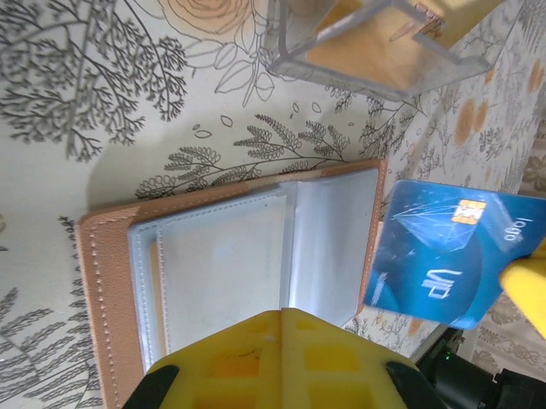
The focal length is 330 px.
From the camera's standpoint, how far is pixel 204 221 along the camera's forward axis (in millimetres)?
108

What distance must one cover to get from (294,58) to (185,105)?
44 mm

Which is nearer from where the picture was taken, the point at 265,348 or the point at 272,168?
the point at 265,348

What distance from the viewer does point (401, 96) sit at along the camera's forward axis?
0.599ft

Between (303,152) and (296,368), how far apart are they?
102 millimetres

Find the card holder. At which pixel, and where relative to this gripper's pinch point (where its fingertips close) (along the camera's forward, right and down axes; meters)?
(222, 256), offset (0.023, -0.021, -0.016)

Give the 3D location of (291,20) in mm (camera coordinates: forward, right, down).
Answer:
(115, 5, -64)

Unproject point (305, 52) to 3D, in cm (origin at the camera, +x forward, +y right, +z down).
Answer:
(11.6, 1.1, -5.4)

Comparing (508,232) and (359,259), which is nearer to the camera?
(508,232)

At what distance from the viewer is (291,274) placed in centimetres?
15.0

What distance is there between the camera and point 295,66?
124 mm

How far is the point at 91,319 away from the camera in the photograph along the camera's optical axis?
9.6 centimetres

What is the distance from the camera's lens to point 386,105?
0.610 ft

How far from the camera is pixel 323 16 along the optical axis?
110mm

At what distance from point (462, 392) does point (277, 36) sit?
0.456m

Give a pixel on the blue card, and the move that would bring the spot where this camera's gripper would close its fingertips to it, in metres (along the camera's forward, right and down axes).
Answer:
(447, 260), offset (0.044, 0.070, -0.011)

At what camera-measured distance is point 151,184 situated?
0.336ft

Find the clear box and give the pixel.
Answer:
(385, 51)

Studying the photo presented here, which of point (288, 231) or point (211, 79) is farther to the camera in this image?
point (288, 231)

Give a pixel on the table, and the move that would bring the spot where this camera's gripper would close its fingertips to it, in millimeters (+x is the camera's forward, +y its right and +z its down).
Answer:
[85, 85], offset (-11, -50, -64)

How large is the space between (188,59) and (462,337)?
0.569 m
